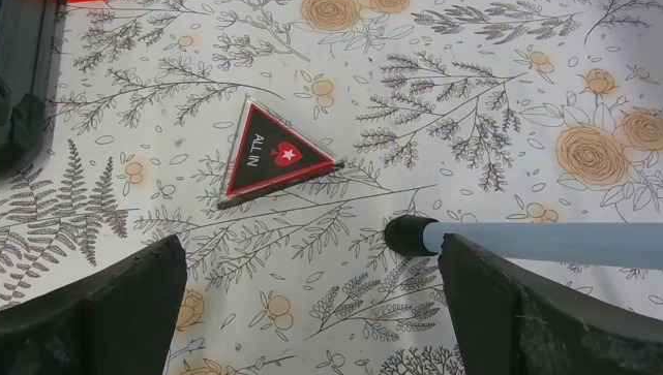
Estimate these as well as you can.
(1) Please tell me the depth of pixel (x=561, y=142) as seen from the camera. I need it in mm. No need to be exact.
Solution: 259 millimeters.
(2) Pixel (x=553, y=72) or pixel (x=124, y=218): which one is nearer the camera?
Solution: Pixel (x=124, y=218).
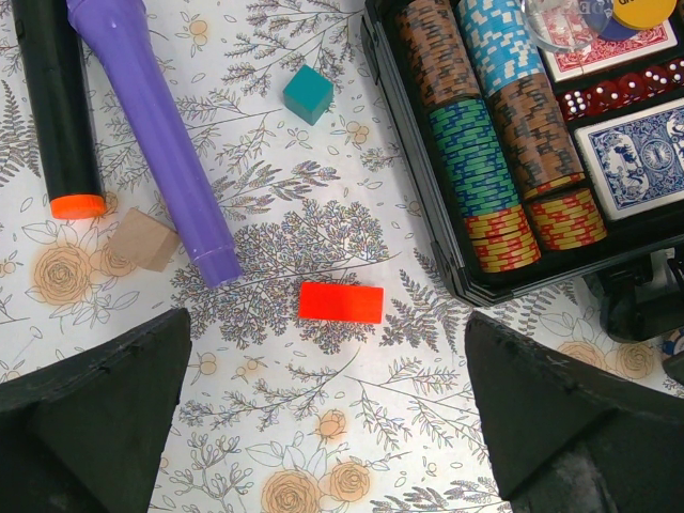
(3) Please tell me the depth of pixel (x=77, y=280) as seen from the camera. I need it in mm. No need to be exact.
Solution: 313 millimeters.
(4) Pixel (x=140, y=105) or pixel (x=249, y=82): which one is nearer the camera?
Solution: Pixel (x=140, y=105).
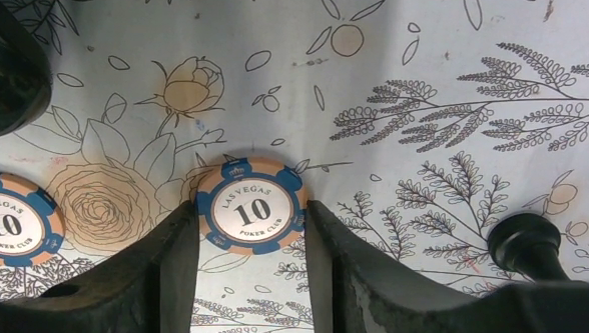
(5) Please tell me the depth of pixel (x=420, y=203) as seen from the camera. I need it in mm. No need to be exact.
Solution: 157 millimeters.
(6) Pixel (x=329, y=297) or pixel (x=279, y=137): which one is nearer the camera?
Solution: Pixel (x=329, y=297).
